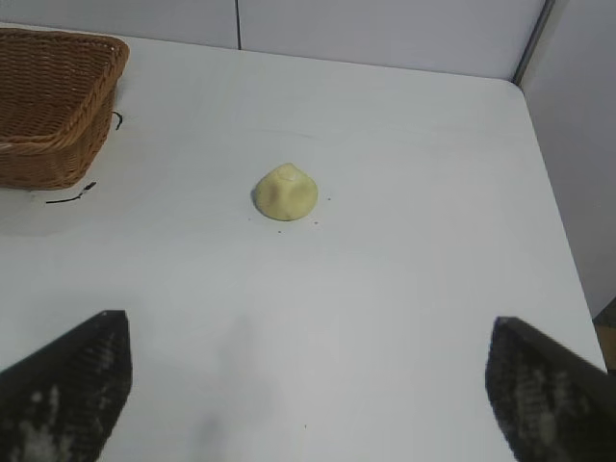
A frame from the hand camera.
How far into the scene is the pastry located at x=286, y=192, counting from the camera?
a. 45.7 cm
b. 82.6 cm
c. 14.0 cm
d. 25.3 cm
a.
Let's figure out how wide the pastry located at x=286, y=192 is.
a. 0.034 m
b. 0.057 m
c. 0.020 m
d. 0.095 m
b.
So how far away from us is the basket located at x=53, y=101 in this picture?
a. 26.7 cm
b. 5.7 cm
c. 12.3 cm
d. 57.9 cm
d.
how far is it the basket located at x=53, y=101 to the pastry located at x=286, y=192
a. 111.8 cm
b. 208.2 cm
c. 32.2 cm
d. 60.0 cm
c.
